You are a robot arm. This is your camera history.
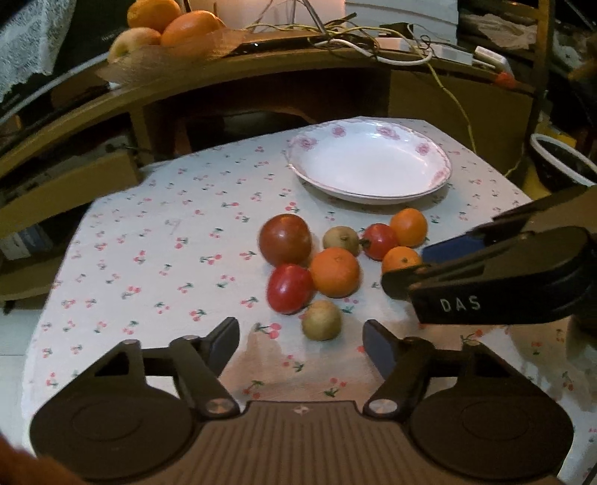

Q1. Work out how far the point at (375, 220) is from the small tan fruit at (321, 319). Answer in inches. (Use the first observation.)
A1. 4.9 inches

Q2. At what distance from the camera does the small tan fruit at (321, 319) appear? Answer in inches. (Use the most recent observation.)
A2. 6.5 inches

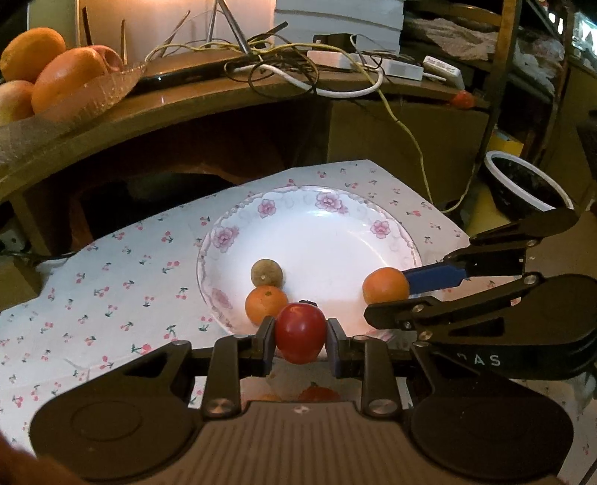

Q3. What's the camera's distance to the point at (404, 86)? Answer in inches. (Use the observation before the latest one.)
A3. 15.2 inches

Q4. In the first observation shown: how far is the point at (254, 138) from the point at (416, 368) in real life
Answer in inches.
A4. 15.4 inches

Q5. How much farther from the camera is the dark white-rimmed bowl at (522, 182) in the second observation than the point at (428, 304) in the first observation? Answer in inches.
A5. 16.8 inches

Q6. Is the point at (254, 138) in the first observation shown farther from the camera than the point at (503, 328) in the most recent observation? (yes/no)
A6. Yes

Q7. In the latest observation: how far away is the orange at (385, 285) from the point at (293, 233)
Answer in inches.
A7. 4.8 inches

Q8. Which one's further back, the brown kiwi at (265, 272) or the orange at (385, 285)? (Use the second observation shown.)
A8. The brown kiwi

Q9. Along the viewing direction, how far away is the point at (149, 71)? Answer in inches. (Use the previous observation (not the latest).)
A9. 10.1 inches

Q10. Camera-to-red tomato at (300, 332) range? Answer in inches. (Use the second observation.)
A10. 5.2 inches

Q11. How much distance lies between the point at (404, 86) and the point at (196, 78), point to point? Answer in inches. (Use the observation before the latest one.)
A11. 13.1 inches

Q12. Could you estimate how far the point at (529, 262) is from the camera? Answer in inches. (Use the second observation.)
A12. 4.2 inches

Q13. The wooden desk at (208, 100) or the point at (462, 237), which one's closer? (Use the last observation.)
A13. The wooden desk at (208, 100)

